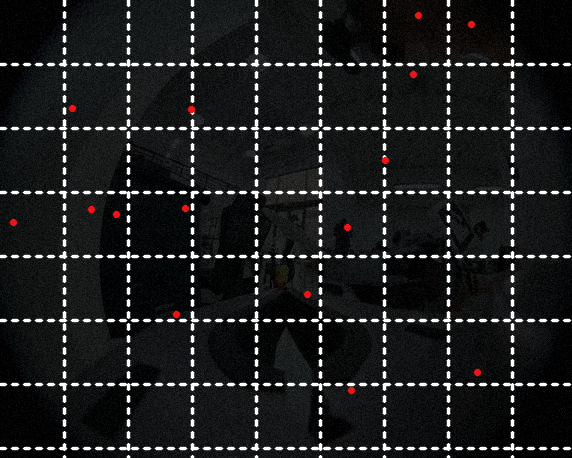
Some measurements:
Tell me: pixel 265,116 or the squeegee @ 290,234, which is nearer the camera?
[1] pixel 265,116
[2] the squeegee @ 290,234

[2] the squeegee @ 290,234

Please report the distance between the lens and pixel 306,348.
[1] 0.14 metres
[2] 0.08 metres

[2] 0.08 metres

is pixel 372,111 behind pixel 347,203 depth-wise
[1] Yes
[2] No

[2] No

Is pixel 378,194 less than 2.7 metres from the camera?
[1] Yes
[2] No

[2] No

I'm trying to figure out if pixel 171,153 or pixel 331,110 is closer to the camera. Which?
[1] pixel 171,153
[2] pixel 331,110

[2] pixel 331,110

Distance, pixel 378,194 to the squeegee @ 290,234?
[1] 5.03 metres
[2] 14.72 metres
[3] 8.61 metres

[1] 5.03 metres

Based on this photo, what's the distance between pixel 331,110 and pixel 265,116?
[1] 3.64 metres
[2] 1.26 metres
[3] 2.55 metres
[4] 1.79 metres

[1] 3.64 metres

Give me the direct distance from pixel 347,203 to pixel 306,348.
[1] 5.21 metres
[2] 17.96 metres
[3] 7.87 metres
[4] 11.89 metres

[1] 5.21 metres

